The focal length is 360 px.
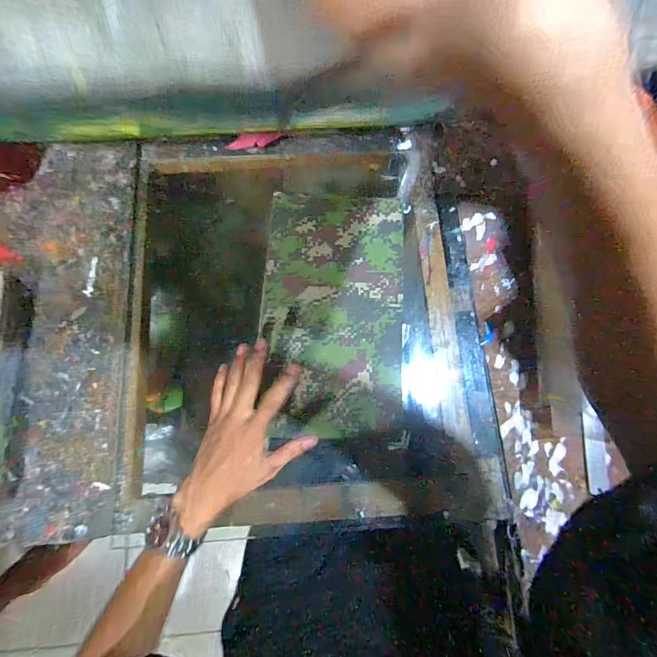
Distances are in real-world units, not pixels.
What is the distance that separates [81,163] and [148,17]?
24.2cm

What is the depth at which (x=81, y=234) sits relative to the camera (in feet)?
1.855

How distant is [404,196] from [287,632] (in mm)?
618

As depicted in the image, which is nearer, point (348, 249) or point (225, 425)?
point (225, 425)

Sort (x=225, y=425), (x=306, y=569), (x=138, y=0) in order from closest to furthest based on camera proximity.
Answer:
(x=225, y=425) < (x=306, y=569) < (x=138, y=0)

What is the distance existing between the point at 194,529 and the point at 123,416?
0.672 ft

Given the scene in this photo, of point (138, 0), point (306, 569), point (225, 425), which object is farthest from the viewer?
point (138, 0)

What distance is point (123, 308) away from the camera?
541 millimetres

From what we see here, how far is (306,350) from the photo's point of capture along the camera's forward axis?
1.711ft

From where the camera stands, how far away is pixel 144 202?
0.591 meters

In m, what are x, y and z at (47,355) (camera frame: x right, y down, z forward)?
(-0.397, 0.038, 0.513)

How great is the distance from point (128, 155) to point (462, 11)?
63.5cm

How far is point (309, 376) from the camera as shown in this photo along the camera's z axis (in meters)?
0.510

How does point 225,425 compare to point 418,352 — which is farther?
point 418,352

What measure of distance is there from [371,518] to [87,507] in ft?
1.209

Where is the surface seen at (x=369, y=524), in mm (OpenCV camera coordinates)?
(53, 255, 473)

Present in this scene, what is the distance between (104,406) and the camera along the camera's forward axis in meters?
0.501

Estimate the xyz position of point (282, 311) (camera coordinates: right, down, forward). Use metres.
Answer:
(-0.068, -0.024, 0.533)

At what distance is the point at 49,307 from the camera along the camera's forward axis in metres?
0.528

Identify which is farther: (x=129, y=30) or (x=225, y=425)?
(x=129, y=30)

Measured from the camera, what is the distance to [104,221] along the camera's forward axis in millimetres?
572

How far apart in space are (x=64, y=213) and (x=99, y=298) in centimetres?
16.0

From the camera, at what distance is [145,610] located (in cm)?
35.7
